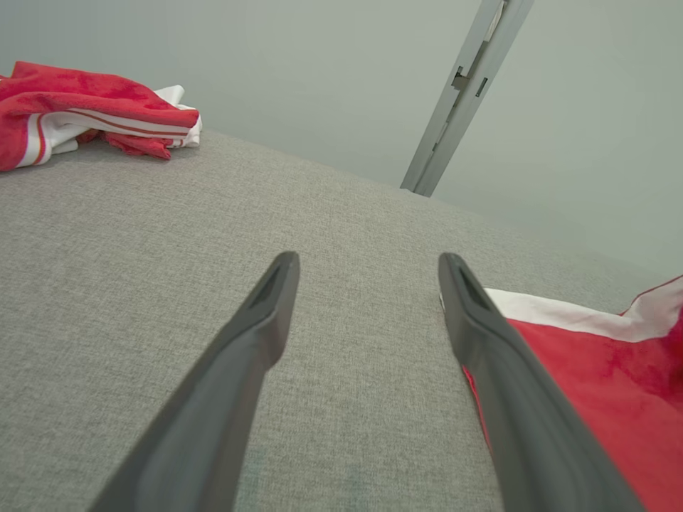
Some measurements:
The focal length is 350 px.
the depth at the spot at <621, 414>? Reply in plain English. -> Judging by eye, the spot at <621, 414> is 21 cm from the camera.
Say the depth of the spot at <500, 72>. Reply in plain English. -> From where the picture was taken, the spot at <500, 72> is about 61 cm away.
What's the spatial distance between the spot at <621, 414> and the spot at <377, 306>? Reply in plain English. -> As the crow flies, the spot at <621, 414> to the spot at <377, 306> is 17 cm.
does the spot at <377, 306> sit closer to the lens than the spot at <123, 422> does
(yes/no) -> no
